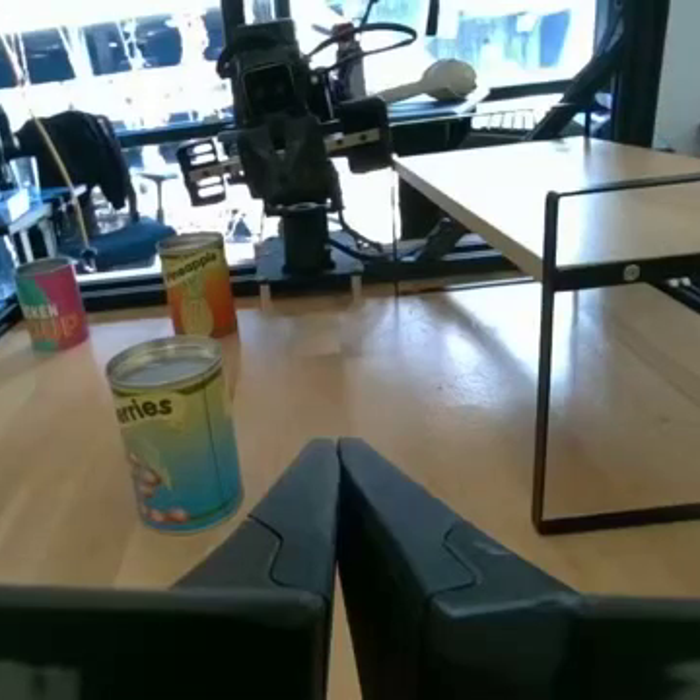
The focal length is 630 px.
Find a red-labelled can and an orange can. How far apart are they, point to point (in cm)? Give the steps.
Red-labelled can: at (49, 300), depth ≈ 65.6 cm
Orange can: at (193, 253), depth ≈ 61.0 cm
Difference in the image plane ≈ 16.1 cm
Depth difference = 65.6 − 61.0 = 4.6 cm
Distance = √(difference in the image plane² + depth difference²) = √(16.1² + 4.6²) = 16.7 cm
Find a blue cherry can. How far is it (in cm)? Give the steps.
Position in the image: (166, 376)
Opposite edges: (160, 341), (191, 531)
Size in pixels = √((191 − 160)² + (531 − 341)²) = 193 px
True size ≈ 11.4 cm
Distance from the camera = focal length × true size / size in pixels = 630 × 11.4 / 193 = 37.2 cm
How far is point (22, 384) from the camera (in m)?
0.605
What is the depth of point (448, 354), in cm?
55.1
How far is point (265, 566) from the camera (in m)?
0.063
